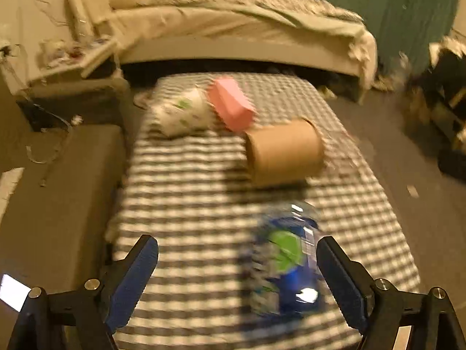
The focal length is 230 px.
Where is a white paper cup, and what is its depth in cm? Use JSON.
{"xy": [187, 112], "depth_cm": 32.2}
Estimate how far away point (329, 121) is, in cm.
42.8
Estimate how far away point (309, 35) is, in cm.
117.6
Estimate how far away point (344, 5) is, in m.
2.071
